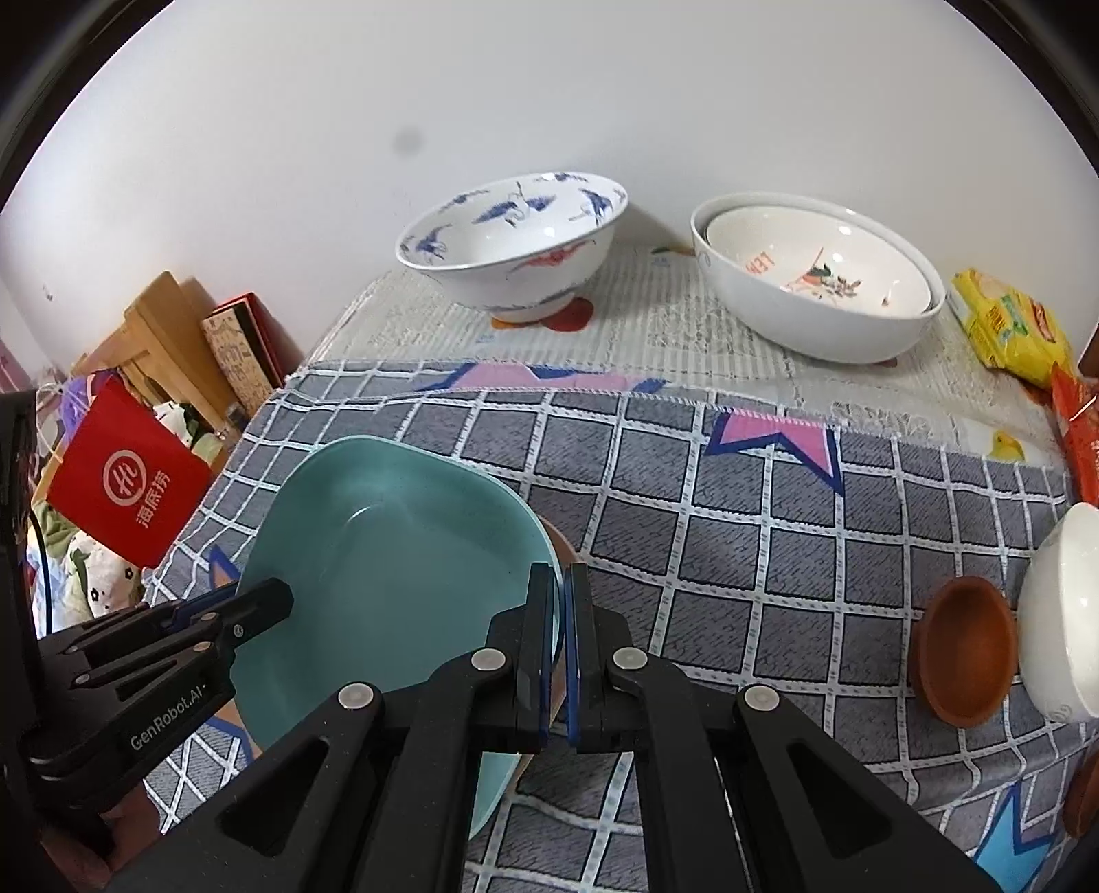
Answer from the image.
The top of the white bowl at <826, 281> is 0.068m above the work surface.
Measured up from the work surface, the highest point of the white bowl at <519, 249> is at 0.078m.
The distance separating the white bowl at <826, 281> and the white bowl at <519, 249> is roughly 0.274m.
